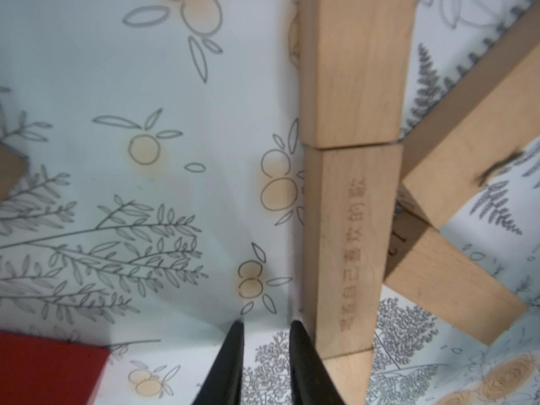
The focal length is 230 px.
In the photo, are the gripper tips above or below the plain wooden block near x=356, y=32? Below
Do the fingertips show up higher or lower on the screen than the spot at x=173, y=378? Higher
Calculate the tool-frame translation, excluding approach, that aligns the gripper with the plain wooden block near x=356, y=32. Right 21 millimetres, up 97 millimetres
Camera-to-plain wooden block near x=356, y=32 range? 53 millimetres
